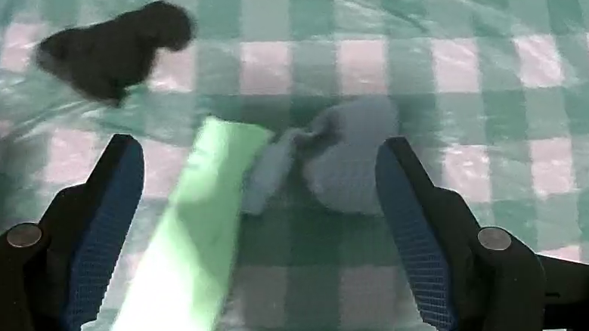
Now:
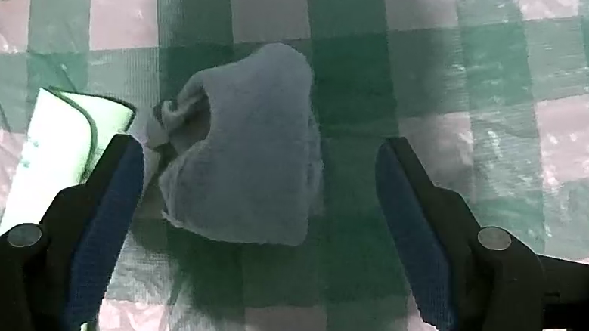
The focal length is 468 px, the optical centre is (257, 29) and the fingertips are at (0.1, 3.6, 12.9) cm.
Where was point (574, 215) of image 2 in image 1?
[558, 216]
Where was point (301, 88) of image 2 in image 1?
[390, 119]
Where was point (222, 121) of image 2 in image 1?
[345, 140]
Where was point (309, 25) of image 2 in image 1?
[388, 85]
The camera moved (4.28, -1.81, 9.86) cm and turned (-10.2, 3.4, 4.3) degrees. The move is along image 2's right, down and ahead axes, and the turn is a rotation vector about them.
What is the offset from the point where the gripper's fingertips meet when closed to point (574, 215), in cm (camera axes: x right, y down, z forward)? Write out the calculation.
Match in image 1: (558, 216)
Lens distortion: large, but it mostly cancels out here
With the camera's turn undone = (558, 216) rotated by (10.2, -3.4, -4.3) degrees = (516, 101)
Disparity in y = 101 - 215 = -114 px
Pixels from centre = 101 - 29 = 72 px
Depth = (focal length * move down - pixels from centre * move ahead) / disparity = (468 * (-1.81) - 72 * 9.86) / (-114) = (-847.08 - 709.92) / (-114) = -1557 / (-114) = 13.7 cm
Right of the camera: about 12.0 cm
Down from the camera: about 7.1 cm
From the fingertips = (right, down, depth) - fingertips = (12.0, 7.1, 13.7) - (0.1, 3.6, 12.9) = (11.9, 3.5, 0.8) cm
Between the fingers? no
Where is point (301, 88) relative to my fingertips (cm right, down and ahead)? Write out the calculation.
Match in image 1: (390, 119)
Lens distortion: too large to triangulate
Depth by eye: about 14.1 cm
Right of the camera = (x - centre x) * depth / focal length = (301 - 257) * 14.1 / 468 = 1.3 cm
Down from the camera = (y - centre y) * depth / focal length = (88 - 29) * 14.1 / 468 = 1.8 cm
From the fingertips = (right, down, depth) - fingertips = (1.3, 1.8, 14.1) - (0.1, 3.6, 12.9) = (1.2, -1.8, 1.2) cm
Between the fingers? no
